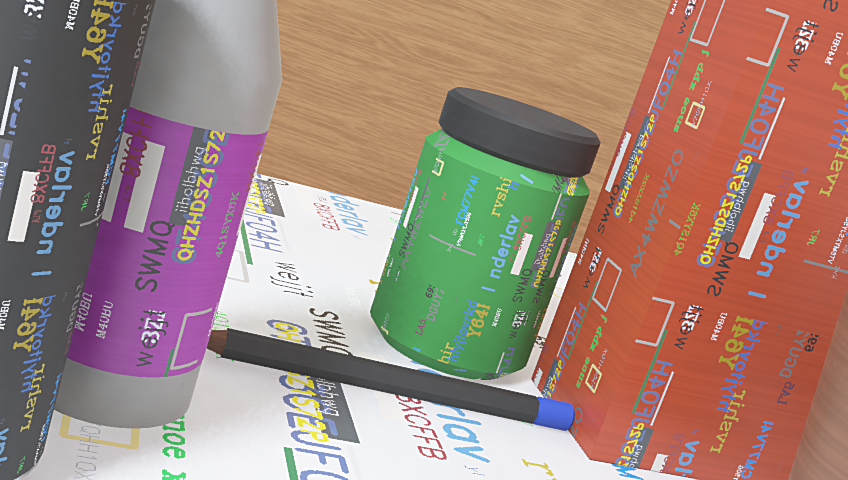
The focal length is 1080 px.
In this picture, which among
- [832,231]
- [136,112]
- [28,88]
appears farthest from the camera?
[832,231]

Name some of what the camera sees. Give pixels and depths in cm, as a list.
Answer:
- jar (483,235): 36.7 cm

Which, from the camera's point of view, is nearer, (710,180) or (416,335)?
(710,180)

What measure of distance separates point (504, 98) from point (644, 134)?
63 millimetres

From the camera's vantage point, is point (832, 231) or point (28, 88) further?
point (832, 231)

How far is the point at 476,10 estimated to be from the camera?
2.937m

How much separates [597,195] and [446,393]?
2695 mm

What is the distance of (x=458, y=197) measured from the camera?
36.8 cm

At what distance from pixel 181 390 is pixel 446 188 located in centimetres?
12.4

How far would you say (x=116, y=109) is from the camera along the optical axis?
0.712ft

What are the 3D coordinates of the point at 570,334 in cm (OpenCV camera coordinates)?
(5.2, 3.4, 38.4)

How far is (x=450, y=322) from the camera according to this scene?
376 mm

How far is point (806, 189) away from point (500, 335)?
11.3 centimetres

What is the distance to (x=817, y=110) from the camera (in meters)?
0.330

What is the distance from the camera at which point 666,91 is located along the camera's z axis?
0.359m

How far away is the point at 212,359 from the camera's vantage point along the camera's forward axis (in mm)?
336

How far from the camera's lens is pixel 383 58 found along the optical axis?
2999 millimetres

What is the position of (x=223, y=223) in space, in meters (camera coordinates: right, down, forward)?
(-0.051, -0.004, 0.274)
